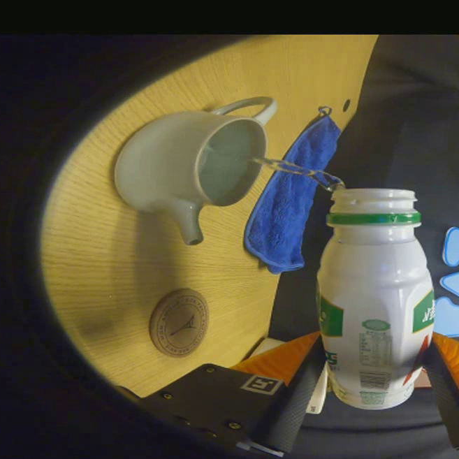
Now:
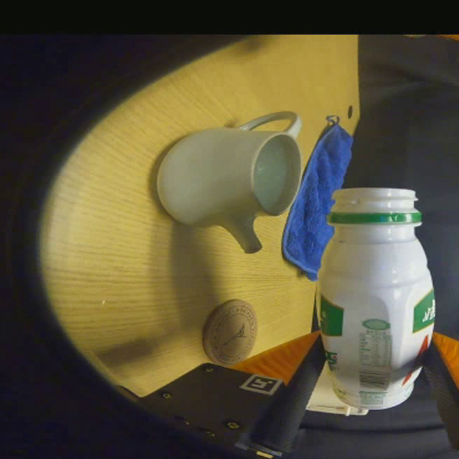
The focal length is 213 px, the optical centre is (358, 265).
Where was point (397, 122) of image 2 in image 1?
[390, 119]
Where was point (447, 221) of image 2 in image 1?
[425, 226]
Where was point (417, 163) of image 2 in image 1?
[403, 163]
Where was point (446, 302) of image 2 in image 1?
hidden
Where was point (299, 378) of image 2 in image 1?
on the gripper
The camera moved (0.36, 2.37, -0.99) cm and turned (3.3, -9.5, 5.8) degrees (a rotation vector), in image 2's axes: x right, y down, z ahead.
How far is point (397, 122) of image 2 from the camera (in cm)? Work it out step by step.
Match in image 1: (390, 119)
Lens distortion: too large to triangulate
Depth by eye: about 50.7 cm
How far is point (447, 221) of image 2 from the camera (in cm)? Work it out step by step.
Match in image 1: (425, 226)
Lens distortion: too large to triangulate
Depth by eye: about 51.6 cm
